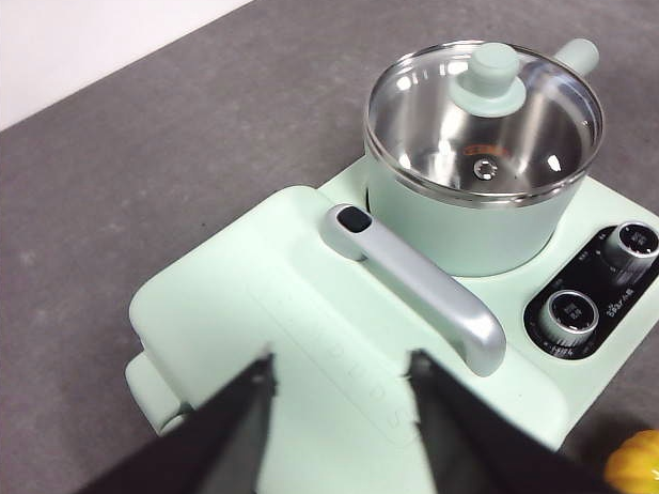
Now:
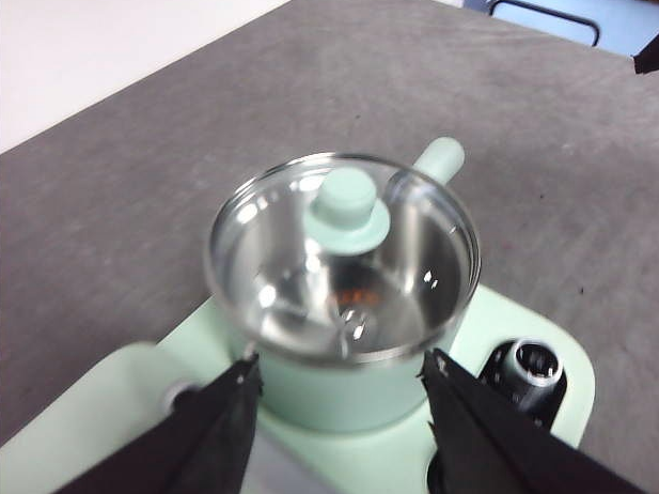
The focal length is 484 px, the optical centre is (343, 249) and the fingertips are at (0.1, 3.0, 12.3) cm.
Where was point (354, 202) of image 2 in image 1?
[499, 69]
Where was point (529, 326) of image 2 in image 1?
[637, 214]
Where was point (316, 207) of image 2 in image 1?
[463, 78]
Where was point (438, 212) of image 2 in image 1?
[568, 100]
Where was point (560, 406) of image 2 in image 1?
[653, 282]
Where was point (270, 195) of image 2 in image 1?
[422, 72]
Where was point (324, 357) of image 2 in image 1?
[454, 193]
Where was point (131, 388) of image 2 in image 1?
[299, 214]
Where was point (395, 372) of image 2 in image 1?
[510, 219]
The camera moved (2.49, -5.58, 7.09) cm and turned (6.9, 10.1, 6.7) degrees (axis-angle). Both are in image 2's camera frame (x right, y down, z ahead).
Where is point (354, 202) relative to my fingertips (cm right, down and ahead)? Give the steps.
In image 1: (499, 69)
Lens distortion: small
Corrected for the turn = (499, 69) rotated by (-6.9, -10.1, -6.7) degrees = (388, 127)
Shift in y = 127 - 202 = -75 px
Pixels from centre = 127 - 249 = -122 px
Depth = (focal length · move down - pixels from centre · move ahead) / shift = (484 · (-5.58) - (-122) · 7.09) / (-75) = (-2700.72 - (-864.98)) / (-75) = -1835.74 / (-75) = 24.5 cm
Right of the camera = (x - centre x) · depth / focal length = (354 - 343) · 24.5 / 484 = 0.6 cm
Down from the camera = (y - centre y) · depth / focal length = (202 - 249) · 24.5 / 484 = -2.4 cm
Offset = (right, down, depth) - fingertips = (0.6, -2.4, 24.5) - (0.1, 3.0, 12.3) = (0.5, -5.4, 12.2) cm
Between the fingers? no
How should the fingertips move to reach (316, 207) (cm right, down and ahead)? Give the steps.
In image 1: (463, 78)
Lens distortion: small
Corrected for the turn = (463, 78) rotated by (-6.9, -10.1, -6.7) degrees = (357, 137)
Shift in y = 137 - 207 = -70 px
Pixels from centre = 137 - 249 = -112 px
Depth = (focal length · move down - pixels from centre · move ahead) / shift = (484 · (-5.58) - (-112) · 7.09) / (-70) = (-2700.72 - (-794.08)) / (-70) = -1906.64 / (-70) = 27.2 cm
Right of the camera = (x - centre x) · depth / focal length = (316 - 343) · 27.2 / 484 = -1.5 cm
Down from the camera = (y - centre y) · depth / focal length = (207 - 249) · 27.2 / 484 = -2.4 cm
Offset = (right, down, depth) - fingertips = (-1.5, -2.4, 27.2) - (0.1, 3.0, 12.3) = (-1.6, -5.4, 14.9) cm
Between the fingers? no
